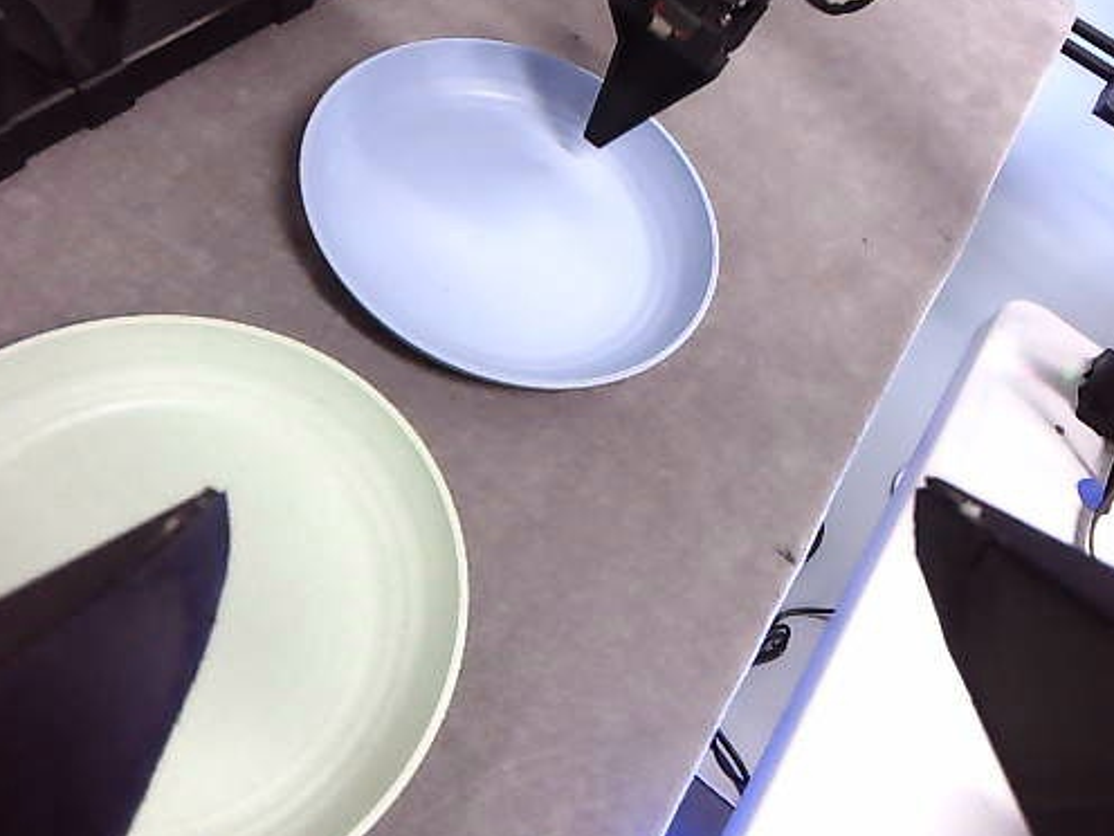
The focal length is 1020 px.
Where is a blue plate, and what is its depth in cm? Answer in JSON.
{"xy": [540, 259], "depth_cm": 48.3}
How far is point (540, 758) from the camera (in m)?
0.362
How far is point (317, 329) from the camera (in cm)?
42.6
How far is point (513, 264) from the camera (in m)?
0.476
